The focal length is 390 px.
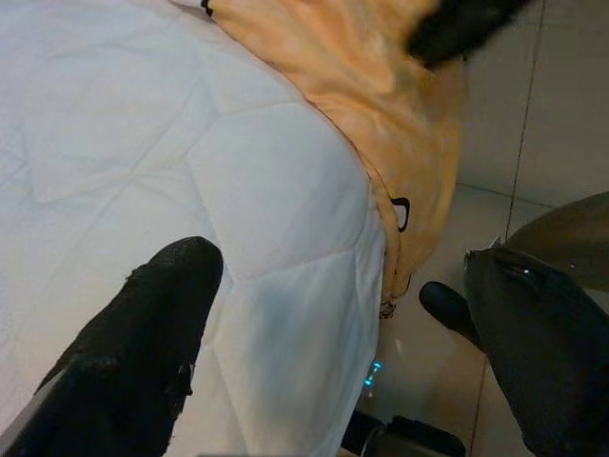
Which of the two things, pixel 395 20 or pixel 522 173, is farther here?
pixel 522 173

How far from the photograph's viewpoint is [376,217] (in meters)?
0.284

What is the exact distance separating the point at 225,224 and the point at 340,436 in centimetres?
15.9

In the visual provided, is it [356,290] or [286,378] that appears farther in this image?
[356,290]

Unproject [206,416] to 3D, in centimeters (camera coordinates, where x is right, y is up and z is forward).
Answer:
(-5.4, -9.8, 20.3)

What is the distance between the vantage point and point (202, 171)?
23.7cm

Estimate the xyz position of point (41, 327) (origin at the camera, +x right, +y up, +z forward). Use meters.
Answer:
(-0.146, -0.053, 0.209)

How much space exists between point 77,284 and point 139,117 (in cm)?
11.2

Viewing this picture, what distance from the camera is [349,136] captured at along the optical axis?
10.26 inches

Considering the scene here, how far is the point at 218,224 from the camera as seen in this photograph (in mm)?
228

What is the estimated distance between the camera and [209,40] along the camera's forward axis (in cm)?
27.0

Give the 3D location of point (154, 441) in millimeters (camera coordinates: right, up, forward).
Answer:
(-27, -37, 67)

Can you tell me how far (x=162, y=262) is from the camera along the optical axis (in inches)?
3.26

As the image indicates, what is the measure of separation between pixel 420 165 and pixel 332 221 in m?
0.099

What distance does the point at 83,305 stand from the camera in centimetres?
21.2

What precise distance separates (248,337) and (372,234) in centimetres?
11.7

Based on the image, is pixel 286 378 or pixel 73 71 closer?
pixel 286 378

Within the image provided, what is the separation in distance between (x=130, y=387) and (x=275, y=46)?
0.791 ft

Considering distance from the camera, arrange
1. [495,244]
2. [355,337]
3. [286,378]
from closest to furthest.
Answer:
[286,378] → [355,337] → [495,244]

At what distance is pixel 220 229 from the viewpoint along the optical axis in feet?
0.744

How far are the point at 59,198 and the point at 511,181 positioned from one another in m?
0.862

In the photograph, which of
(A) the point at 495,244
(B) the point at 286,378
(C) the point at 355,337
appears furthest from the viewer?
(A) the point at 495,244

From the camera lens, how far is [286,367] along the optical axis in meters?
0.221
